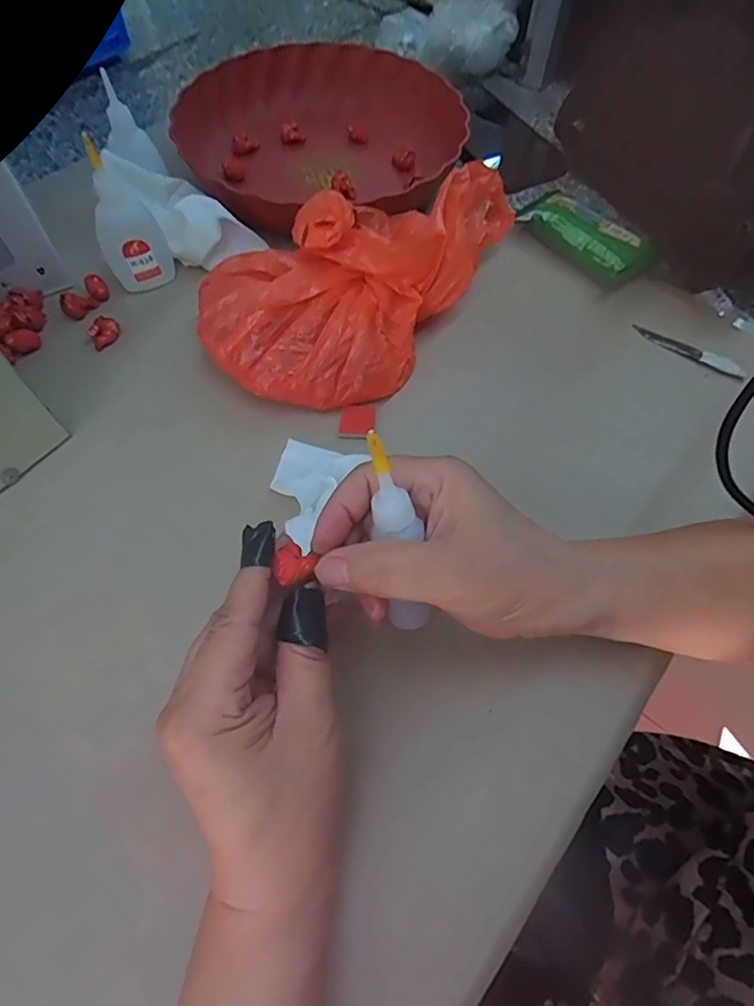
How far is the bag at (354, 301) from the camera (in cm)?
36.7
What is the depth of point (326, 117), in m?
0.440
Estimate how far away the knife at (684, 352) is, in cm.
38.2
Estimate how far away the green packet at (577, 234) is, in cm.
42.4
